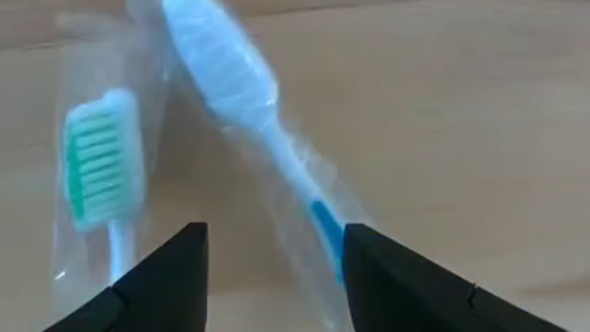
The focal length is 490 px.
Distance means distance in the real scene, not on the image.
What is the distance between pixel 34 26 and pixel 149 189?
1.74 inches

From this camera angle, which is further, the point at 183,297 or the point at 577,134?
the point at 577,134

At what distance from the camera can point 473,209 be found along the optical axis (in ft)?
0.509

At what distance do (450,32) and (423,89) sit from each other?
1.5 centimetres

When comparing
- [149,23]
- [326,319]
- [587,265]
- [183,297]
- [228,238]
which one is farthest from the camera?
[587,265]

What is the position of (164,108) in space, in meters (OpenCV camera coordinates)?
(-0.030, -0.013, 0.109)

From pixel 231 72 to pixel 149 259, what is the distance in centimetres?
4.7

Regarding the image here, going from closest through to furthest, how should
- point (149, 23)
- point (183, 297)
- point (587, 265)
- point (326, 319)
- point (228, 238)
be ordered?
point (183, 297)
point (149, 23)
point (228, 238)
point (326, 319)
point (587, 265)

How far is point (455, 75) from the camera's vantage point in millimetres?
133

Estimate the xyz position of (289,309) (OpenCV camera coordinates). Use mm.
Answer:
(-2, 43, 148)

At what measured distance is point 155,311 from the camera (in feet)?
0.208

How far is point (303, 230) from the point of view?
0.449ft

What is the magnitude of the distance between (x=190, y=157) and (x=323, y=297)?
2.42 inches

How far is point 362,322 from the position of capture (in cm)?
9.1

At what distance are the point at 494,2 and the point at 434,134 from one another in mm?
36

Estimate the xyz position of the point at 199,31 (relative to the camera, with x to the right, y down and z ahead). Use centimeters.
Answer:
(-2.0, -2.8, 10.1)

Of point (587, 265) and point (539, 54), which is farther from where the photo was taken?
point (587, 265)

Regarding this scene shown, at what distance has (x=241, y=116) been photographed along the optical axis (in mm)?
113

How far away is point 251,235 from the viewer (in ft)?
0.435

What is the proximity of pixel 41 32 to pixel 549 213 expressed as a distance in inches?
6.12

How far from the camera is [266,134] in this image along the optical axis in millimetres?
119

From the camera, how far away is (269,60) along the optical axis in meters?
0.114
